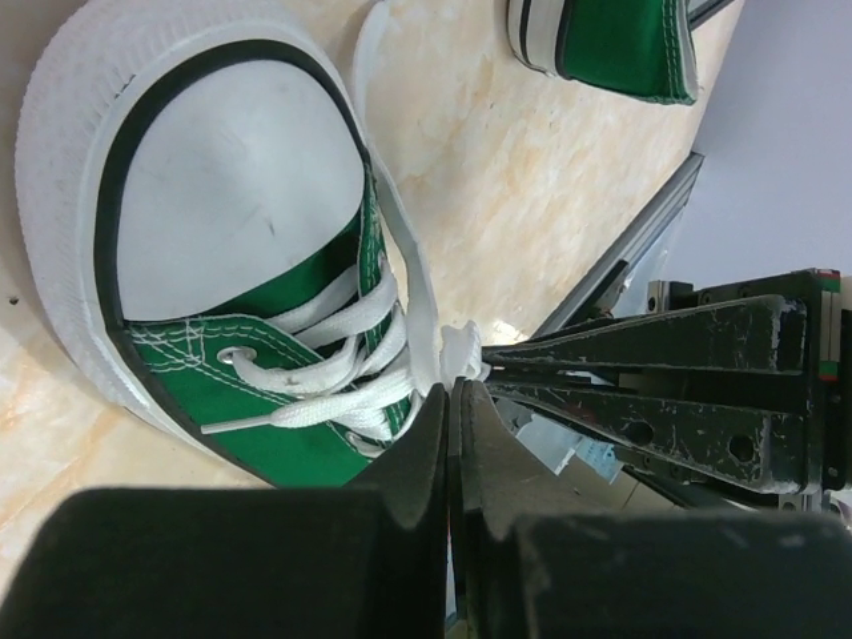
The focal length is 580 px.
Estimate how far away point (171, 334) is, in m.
0.13
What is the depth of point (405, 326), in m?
0.18
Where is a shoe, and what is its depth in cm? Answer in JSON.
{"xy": [204, 185], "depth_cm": 11.5}
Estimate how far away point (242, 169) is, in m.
0.12
